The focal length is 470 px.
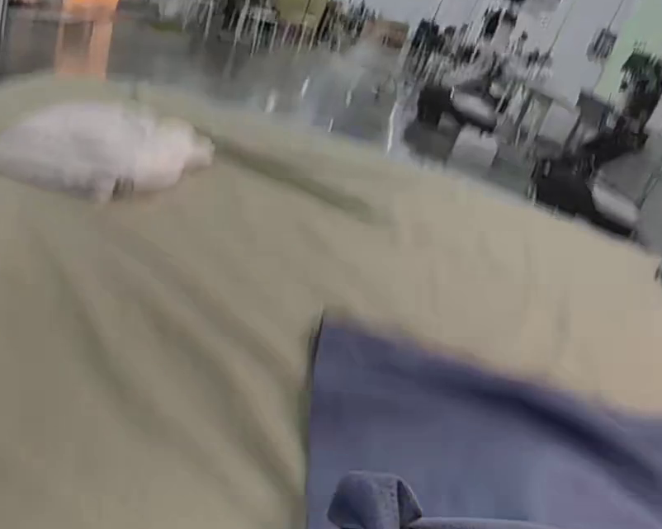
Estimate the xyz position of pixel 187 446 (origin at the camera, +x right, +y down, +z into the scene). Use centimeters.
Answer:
(-8.6, 10.3, 25.2)

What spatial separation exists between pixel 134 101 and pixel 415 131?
122.73 inches

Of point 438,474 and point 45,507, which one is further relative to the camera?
point 438,474

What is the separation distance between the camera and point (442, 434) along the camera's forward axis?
0.306 metres

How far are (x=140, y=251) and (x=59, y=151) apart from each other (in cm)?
22.9

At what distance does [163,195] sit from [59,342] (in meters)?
0.252

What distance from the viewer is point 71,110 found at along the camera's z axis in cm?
57.6

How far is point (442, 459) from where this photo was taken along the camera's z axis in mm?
287

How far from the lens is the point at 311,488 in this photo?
0.246 metres

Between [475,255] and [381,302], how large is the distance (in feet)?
0.741

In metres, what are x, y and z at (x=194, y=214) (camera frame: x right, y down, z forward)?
(-0.145, -0.056, 0.487)

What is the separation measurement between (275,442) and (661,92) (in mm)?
2851

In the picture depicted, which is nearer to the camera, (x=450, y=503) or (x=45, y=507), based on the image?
(x=45, y=507)

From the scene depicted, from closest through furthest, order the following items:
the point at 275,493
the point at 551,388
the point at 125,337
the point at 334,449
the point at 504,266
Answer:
the point at 275,493 → the point at 334,449 → the point at 125,337 → the point at 551,388 → the point at 504,266

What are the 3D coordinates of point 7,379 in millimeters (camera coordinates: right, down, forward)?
(-210, 63, 250)

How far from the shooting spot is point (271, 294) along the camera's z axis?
403mm

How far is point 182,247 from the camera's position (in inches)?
16.86

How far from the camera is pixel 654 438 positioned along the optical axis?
36.0cm

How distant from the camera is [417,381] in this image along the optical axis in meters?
0.346

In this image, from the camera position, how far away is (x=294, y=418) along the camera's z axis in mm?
291

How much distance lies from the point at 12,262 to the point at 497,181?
3152 mm

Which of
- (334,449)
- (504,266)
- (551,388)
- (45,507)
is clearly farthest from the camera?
(504,266)

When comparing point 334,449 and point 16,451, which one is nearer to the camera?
point 16,451
